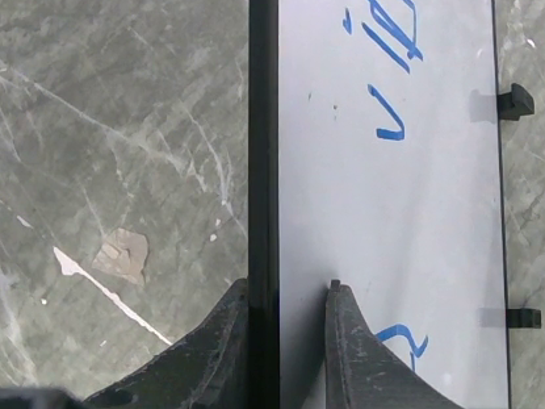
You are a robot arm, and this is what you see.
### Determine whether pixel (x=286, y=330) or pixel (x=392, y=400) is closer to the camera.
pixel (x=392, y=400)

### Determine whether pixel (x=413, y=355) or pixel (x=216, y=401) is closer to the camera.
pixel (x=216, y=401)

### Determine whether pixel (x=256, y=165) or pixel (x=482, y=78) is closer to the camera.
pixel (x=256, y=165)

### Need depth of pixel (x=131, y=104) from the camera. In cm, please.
38.5

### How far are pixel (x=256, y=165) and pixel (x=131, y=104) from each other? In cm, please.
27.8

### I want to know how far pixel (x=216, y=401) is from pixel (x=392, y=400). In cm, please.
2.4

